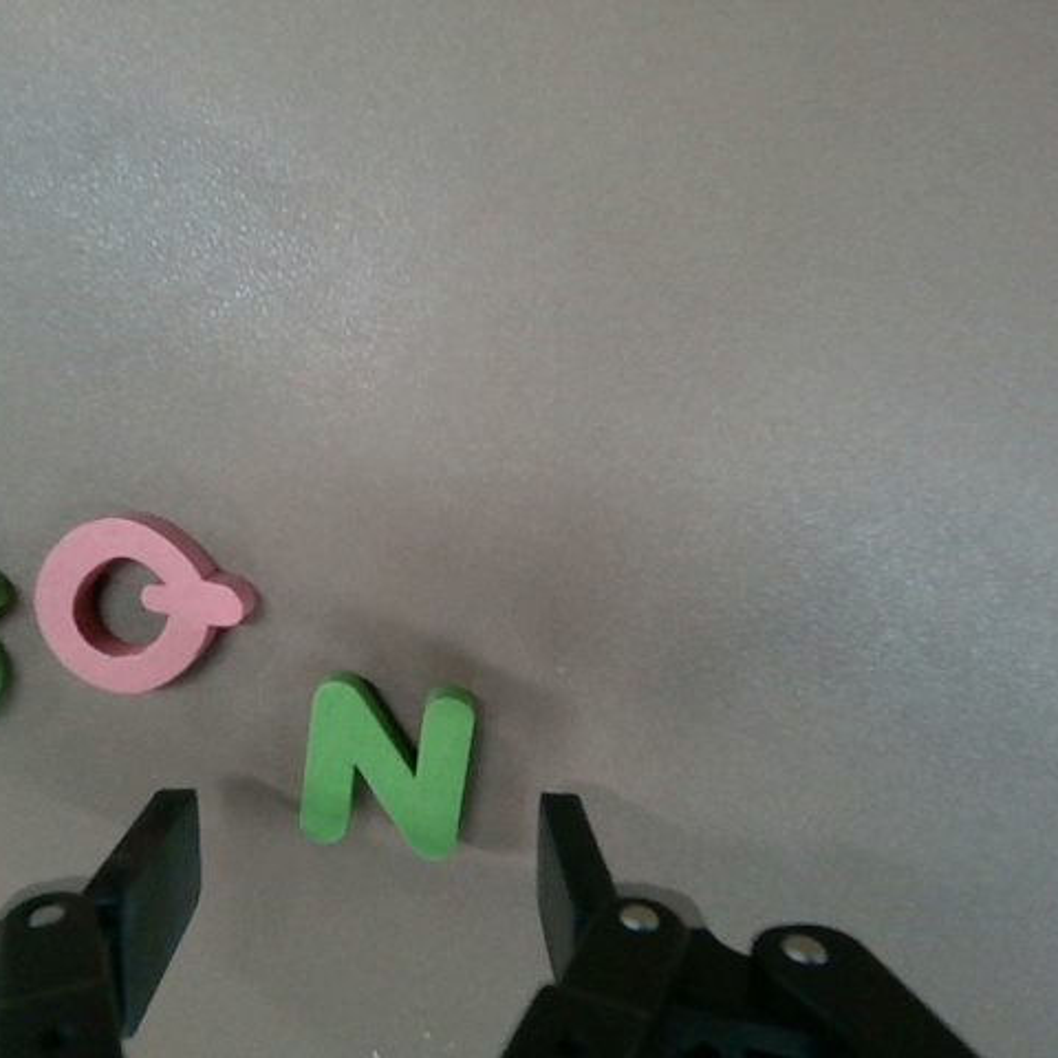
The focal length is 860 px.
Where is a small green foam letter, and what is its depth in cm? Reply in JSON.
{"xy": [355, 739], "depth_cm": 15.7}
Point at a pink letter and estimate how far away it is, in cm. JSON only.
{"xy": [203, 600], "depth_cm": 15.5}
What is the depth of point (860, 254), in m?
0.146
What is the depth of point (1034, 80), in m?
0.140
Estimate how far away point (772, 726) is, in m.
0.159
